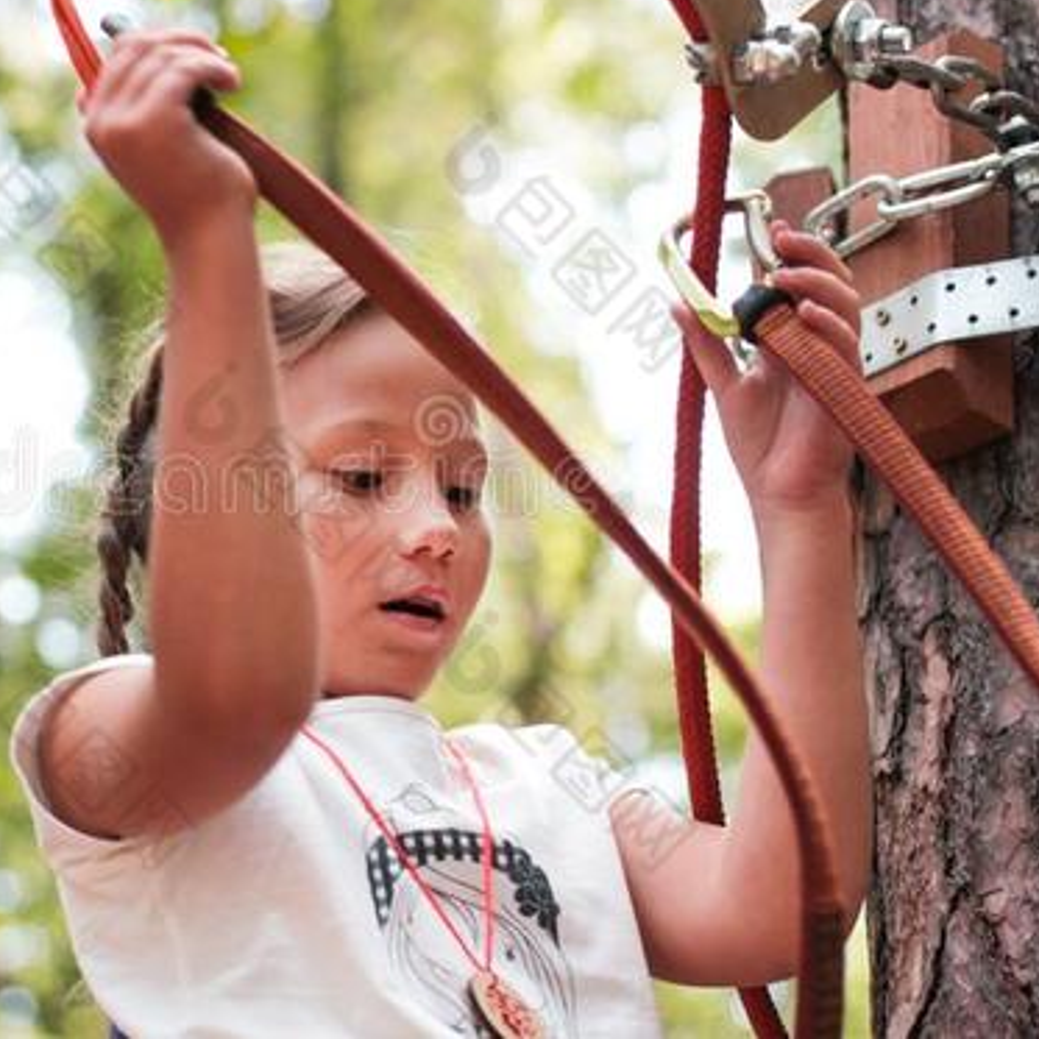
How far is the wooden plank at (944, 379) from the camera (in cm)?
197.1
